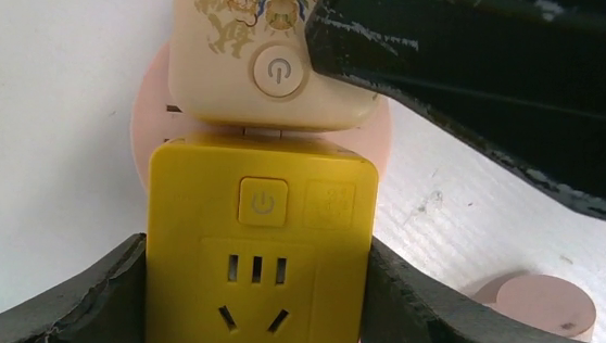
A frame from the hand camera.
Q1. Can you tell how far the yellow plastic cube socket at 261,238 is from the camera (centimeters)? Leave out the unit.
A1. 12.1

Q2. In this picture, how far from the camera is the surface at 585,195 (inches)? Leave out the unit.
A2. 2.5

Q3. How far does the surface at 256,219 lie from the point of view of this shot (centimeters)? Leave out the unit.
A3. 12.0

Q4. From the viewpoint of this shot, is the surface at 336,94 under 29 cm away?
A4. yep

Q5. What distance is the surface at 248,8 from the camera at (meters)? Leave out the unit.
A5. 0.119

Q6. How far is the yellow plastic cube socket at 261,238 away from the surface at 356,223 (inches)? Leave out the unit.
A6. 1.0

